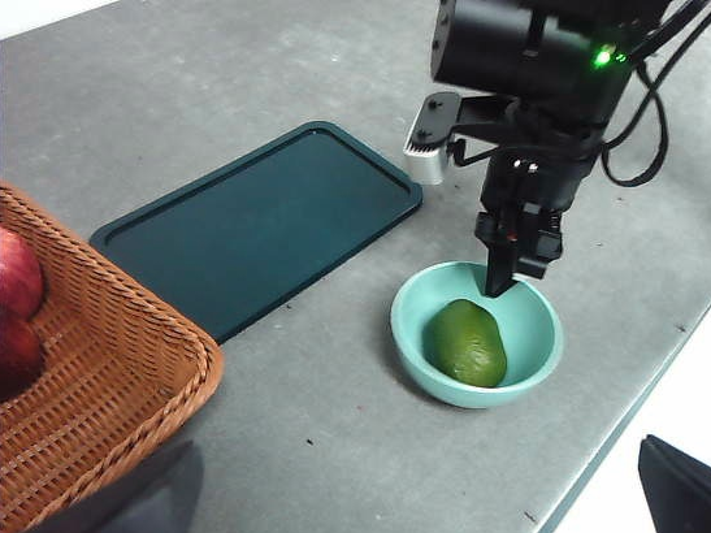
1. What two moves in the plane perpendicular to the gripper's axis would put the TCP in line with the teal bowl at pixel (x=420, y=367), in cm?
0.3 centimetres left, 10.8 centimetres down
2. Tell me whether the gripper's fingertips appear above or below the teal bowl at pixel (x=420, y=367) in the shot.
below
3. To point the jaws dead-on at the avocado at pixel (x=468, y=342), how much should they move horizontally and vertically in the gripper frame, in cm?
3.1 centimetres right, 9.7 centimetres down
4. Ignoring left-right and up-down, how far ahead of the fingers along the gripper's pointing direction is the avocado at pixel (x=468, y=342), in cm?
about 28.3 centimetres
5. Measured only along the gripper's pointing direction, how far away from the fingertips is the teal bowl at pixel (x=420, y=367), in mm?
about 264 millimetres
